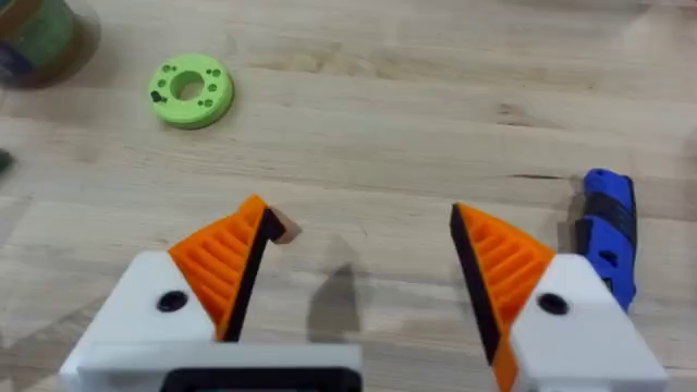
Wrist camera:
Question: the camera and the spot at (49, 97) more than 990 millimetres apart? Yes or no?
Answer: No

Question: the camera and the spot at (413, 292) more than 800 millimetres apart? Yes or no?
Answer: No

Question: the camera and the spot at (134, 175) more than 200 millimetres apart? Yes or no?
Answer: Yes

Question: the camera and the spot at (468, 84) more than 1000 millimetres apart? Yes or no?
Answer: No

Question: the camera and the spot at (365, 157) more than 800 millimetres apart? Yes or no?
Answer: No

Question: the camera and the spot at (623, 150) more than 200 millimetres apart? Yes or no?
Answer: Yes

